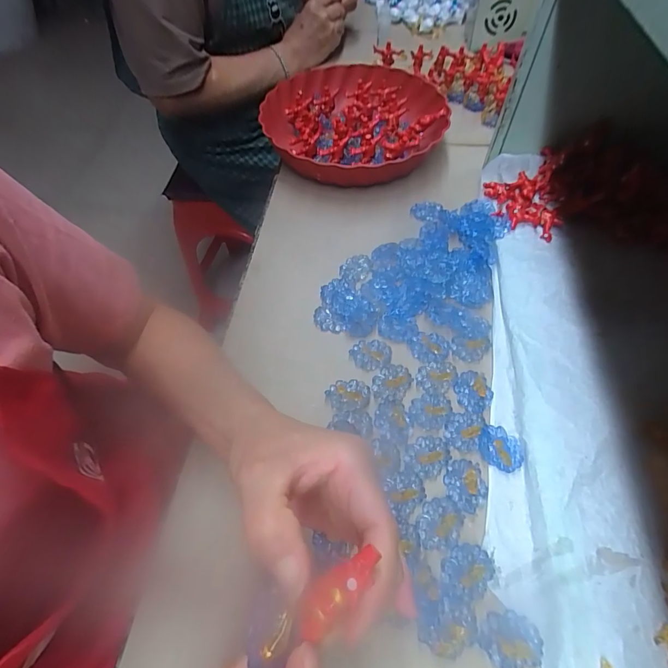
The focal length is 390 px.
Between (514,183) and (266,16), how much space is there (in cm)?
50.1

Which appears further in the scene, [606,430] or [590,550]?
[606,430]

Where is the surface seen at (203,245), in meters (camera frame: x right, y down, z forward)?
(-0.338, -0.229, 1.012)

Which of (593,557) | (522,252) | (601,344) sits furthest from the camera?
(522,252)

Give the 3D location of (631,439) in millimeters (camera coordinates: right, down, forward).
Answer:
(229, 81, 299)

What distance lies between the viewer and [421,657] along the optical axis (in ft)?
0.810

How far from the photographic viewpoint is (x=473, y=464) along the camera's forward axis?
30.8 cm

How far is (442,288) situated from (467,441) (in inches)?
6.04

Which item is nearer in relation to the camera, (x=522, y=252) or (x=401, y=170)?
(x=522, y=252)

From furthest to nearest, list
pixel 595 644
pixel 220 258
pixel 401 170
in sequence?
pixel 220 258
pixel 401 170
pixel 595 644

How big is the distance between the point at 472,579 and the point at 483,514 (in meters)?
0.045

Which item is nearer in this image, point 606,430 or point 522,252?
point 606,430

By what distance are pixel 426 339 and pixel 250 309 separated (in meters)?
0.183

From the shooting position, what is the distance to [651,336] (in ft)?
1.168

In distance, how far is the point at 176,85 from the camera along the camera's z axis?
0.565m

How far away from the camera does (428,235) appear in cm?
43.3

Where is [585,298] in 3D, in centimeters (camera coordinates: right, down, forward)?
(24.4, -3.4, 37.7)

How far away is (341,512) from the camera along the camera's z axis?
0.182m

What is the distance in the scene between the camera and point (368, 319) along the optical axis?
379mm

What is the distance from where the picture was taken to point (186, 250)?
3.429ft

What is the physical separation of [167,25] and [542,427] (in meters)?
0.646

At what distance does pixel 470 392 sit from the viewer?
34.2cm

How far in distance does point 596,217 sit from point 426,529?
1.184 ft
